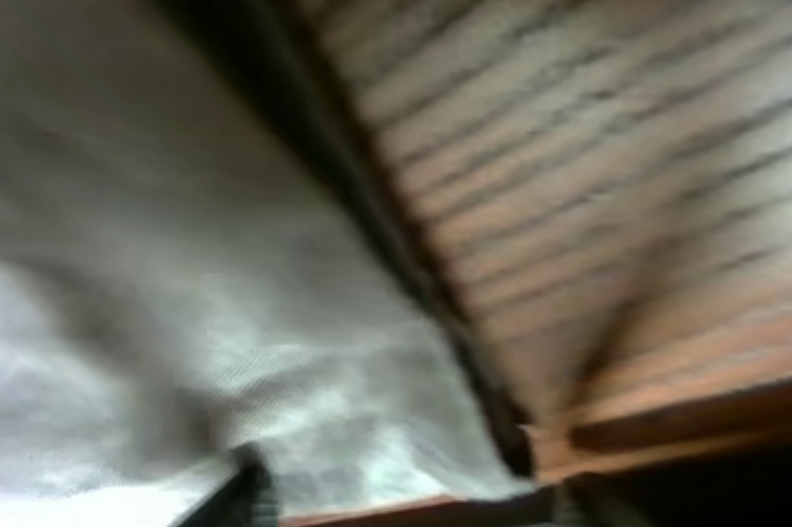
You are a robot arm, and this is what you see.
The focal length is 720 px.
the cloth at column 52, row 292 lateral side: left
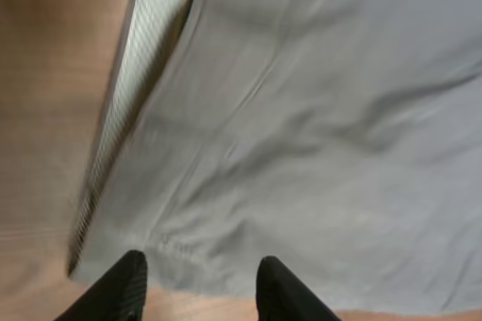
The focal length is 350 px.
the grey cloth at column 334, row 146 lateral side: right
